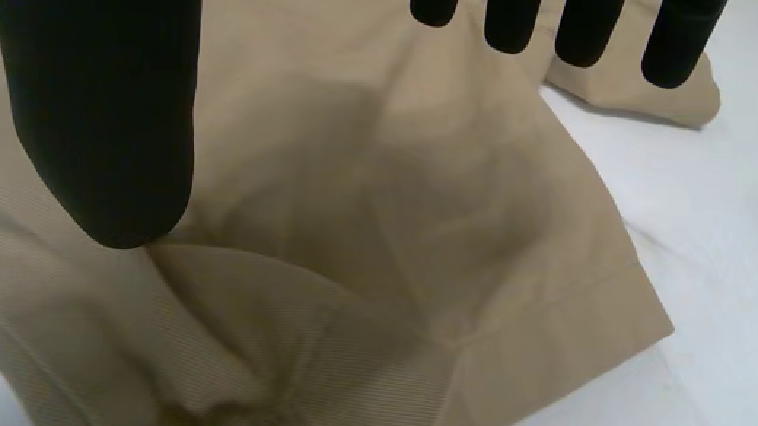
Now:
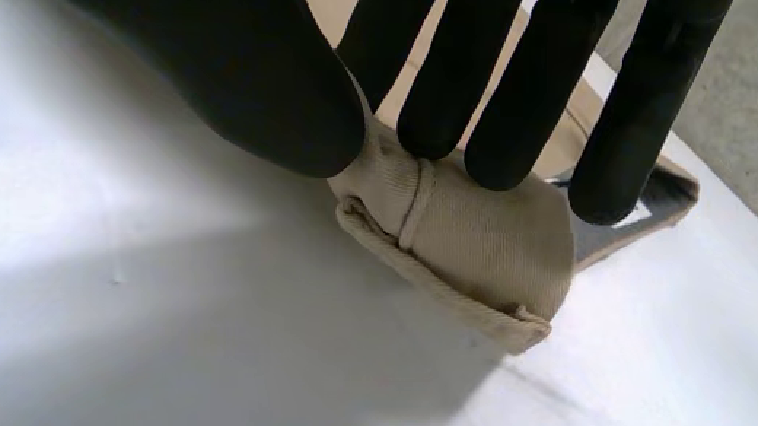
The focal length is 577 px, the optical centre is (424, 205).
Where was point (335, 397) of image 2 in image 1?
[510, 219]
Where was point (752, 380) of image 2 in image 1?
out of view
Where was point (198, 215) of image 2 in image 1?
[427, 106]
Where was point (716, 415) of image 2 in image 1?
out of view
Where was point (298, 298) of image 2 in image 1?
[486, 160]
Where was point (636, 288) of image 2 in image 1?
[734, 175]
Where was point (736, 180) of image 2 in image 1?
out of view
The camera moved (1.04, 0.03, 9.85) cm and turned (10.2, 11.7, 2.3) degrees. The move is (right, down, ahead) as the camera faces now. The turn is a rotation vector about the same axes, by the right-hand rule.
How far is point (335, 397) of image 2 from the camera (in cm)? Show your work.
Same point in image 1: (510, 219)
Lens distortion: small
Corrected for the turn = (510, 219) rotated by (-10.2, -11.7, -2.3) degrees = (394, 322)
Shift in y = 322 - 397 = -75 px
Pixels from centre = 322 - 205 = 117 px
Depth = (focal length · move down - pixels from centre · move ahead) / shift = (577 · 0.03 - 117 · 9.85) / (-75) = (17.31 - 1152.45) / (-75) = -1135.14 / (-75) = 15.1 cm
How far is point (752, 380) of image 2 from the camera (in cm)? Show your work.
Same point in image 1: out of view, so can't triangulate
Estimated depth ≈ 30.7 cm
